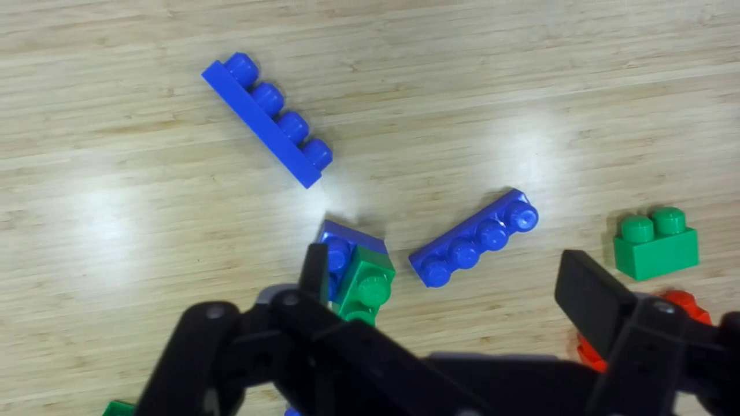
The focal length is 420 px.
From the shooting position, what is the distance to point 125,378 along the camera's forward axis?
0.442 meters

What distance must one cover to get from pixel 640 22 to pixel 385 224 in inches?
11.74

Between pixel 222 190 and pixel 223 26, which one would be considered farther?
pixel 222 190

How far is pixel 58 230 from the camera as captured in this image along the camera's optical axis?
1.305 feet

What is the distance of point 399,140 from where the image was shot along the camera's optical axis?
1.310 feet

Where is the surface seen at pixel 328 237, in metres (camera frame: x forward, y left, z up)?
(0.374, 0.037, -0.024)

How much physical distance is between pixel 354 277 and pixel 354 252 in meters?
0.026

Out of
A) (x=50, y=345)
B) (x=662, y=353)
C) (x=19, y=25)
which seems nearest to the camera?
(x=662, y=353)

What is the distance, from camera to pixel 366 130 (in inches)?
15.55

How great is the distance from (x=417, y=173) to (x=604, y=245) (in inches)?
8.38

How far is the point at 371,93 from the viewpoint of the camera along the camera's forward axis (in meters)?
0.387

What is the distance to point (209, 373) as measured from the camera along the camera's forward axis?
8.7cm

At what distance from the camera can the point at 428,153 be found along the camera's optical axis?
404 millimetres

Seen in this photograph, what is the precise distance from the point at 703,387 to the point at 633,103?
366mm

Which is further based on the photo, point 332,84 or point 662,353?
point 332,84

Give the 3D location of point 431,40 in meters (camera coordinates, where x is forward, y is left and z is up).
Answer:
(0.379, -0.055, 0.152)

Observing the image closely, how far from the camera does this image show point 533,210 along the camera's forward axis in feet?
1.265
